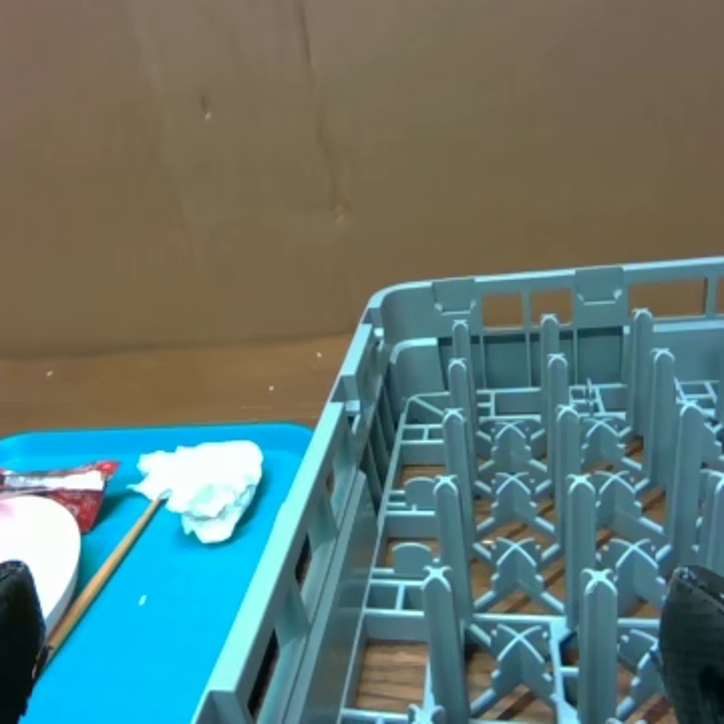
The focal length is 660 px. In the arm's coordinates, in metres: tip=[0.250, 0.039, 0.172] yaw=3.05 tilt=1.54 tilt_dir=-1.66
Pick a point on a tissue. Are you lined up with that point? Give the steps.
Tissue: pixel (204, 483)
Where the gripper would land if lowered straight down: below the image
Offset right in the image ≈ -0.111 m
Offset up in the image ≈ 0.245 m
Image right, in the arm's axes = (cos(yaw), sin(yaw)) = (cos(3.05), sin(3.05)) = (-0.996, 0.091)
Image up, in the arm's axes = (-sin(yaw), cos(yaw)) = (-0.091, -0.996)
Move = offset right × image right + offset up × image up = -0.111 × (-0.996, 0.091) + 0.245 × (-0.091, -0.996) = (0.088, -0.254) m
Goal = tip + move = (0.250, 0.039) + (0.088, -0.254) = (0.338, -0.215) m
Length of the move = √(0.088² + (-0.254)²) = 0.269 m
Lined up (within 0.02 m)? 0.269 ≥ 0.02, so no
